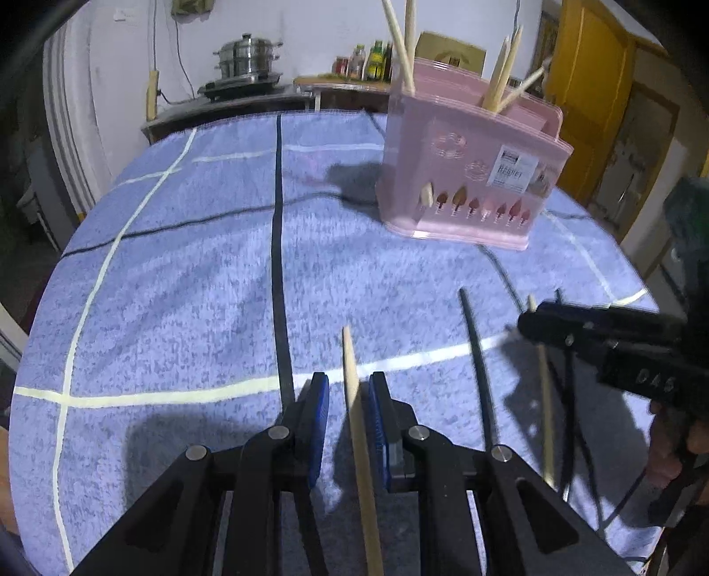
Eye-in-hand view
<question>Please report the distance between the lens and the black chopstick located at (x=476, y=355). Answer in centimetres. Answer in JSON.</question>
<answer>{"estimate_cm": 14.4}</answer>
<question>What is the distance between the spot at (x=556, y=363) and the blue checked tablecloth located at (x=186, y=275), measured point to point? Answer in centimetres. Answer in JSON.</question>
<answer>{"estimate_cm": 25.7}</answer>
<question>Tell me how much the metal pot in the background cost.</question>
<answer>I can't tell the pot's price from the photo.</answer>
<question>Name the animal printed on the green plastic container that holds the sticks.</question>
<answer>The container holding the sticks is pink, not green, and I don't see an animal printed on it.</answer>
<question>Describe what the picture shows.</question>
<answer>A black gripper is held over a pale wooden stick on a table with a blue lined cloth, with more sticks lying nearby, a pink plastic container holding sticks further back, and a second black gripper at the right.</answer>
<question>Okay, the blue checked tablecloth located at (x=186, y=275) versus the spot at (x=292, y=81): which one's closer to the camera? Answer in JSON.</question>
<answer>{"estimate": "blue checked tablecloth located at (x=186, y=275)"}</answer>
<question>How far is the spot at (x=236, y=141) from me, looking through this camera? Answer in centimetres. Answer in JSON.</question>
<answer>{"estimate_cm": 32.1}</answer>
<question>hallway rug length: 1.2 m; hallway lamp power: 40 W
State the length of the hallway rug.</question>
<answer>The hallway rug is 1.2 m long.</answer>
